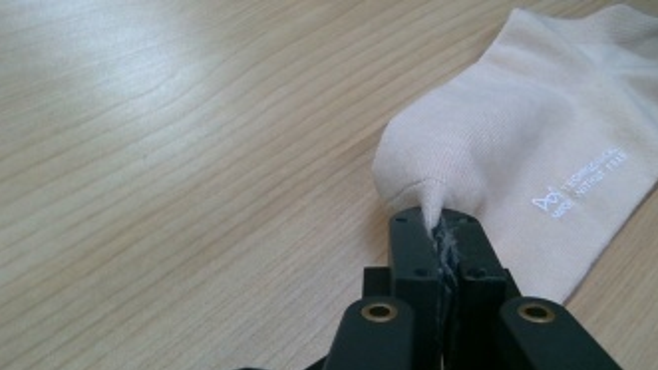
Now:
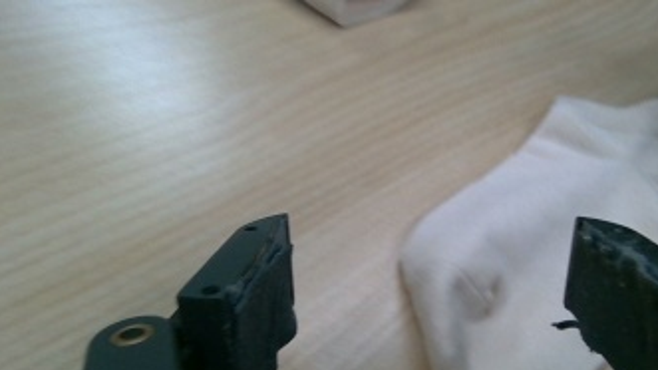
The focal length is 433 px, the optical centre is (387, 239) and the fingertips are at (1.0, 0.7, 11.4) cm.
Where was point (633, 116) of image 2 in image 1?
[595, 21]
